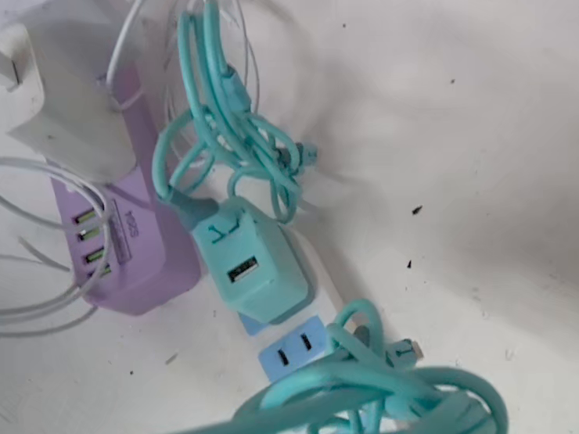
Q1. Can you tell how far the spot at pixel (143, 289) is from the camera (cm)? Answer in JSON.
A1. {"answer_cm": 29.1}

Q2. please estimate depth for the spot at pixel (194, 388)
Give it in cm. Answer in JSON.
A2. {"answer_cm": 28.9}

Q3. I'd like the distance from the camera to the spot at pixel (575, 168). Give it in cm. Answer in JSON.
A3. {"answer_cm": 24.9}

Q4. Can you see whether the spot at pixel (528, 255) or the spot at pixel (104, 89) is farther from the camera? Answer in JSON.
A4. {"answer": "spot at pixel (104, 89)"}

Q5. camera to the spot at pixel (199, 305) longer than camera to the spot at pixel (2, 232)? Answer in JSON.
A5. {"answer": false}

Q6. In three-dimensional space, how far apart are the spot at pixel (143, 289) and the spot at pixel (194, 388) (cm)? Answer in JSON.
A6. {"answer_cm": 5.4}

